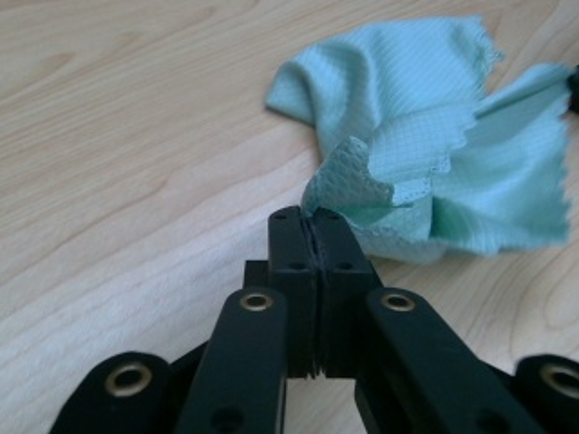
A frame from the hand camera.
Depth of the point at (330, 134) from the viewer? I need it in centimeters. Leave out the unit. 17.4
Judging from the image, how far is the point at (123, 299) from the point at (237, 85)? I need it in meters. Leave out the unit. 0.116
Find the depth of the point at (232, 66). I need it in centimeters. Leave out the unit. 19.9
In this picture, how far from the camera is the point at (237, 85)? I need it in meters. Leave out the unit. 0.191
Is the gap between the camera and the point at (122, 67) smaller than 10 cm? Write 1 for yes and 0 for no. 0
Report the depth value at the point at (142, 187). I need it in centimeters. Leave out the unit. 15.2
